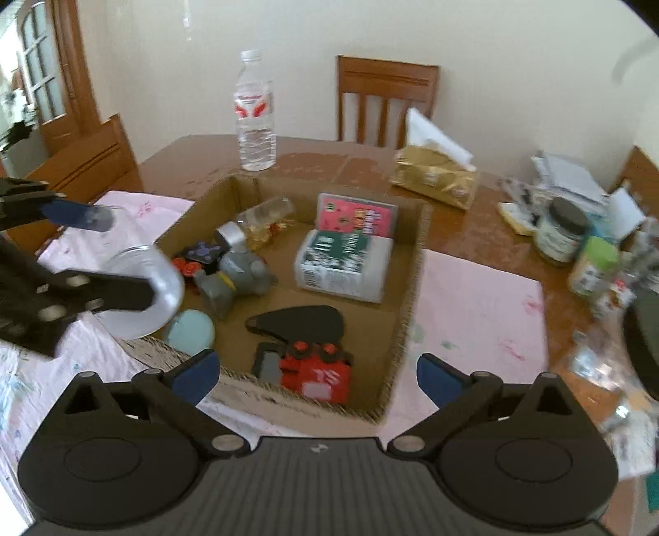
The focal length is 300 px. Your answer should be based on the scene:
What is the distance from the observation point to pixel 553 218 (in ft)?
1.03

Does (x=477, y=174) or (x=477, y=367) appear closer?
(x=477, y=367)

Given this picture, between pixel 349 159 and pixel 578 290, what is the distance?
44.7 cm

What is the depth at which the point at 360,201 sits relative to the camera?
32.8 centimetres

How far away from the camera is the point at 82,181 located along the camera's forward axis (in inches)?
20.21

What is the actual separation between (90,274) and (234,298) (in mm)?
196

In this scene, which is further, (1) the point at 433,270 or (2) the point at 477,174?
(2) the point at 477,174

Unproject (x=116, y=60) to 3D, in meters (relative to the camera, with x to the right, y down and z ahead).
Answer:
(-1.208, -1.325, 1.153)

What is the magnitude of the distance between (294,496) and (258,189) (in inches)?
14.61

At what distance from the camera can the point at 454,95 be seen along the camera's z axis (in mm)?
925

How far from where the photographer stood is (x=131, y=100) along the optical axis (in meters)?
1.34

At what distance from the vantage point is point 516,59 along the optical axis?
712mm

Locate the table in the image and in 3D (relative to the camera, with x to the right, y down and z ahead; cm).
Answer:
(474, 230), at (22.2, -7.5, 39.5)

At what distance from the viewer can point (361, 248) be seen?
28.3cm

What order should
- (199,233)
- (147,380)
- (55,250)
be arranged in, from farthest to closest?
1. (55,250)
2. (199,233)
3. (147,380)

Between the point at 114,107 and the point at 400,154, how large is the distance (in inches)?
77.31

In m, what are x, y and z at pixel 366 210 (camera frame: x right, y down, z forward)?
(0.053, -0.079, 0.329)

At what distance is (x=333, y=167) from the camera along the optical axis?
0.52m
